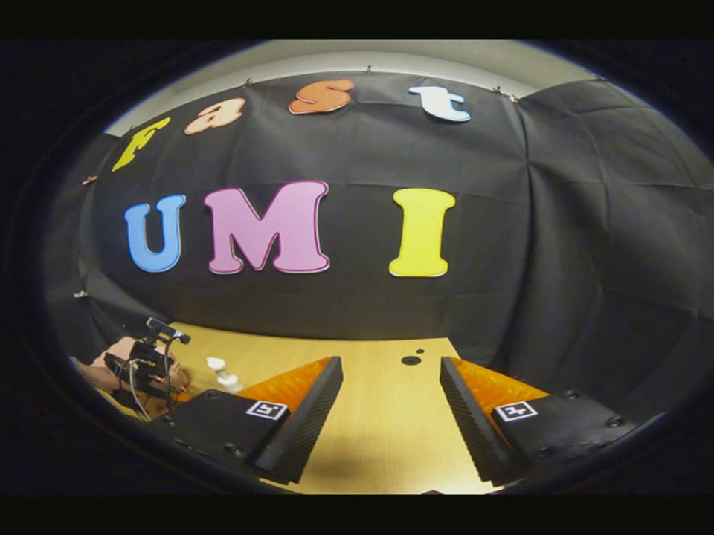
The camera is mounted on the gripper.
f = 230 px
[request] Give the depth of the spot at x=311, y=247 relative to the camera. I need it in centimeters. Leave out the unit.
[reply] 56.3
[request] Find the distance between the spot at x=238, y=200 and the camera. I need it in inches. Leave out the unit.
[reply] 20.4
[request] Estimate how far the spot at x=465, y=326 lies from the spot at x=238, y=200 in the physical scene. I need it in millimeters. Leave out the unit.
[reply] 807
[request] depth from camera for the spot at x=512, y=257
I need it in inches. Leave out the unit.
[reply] 21.9
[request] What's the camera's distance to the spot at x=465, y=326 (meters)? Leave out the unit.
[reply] 0.639
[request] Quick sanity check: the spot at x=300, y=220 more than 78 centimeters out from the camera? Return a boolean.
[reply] false
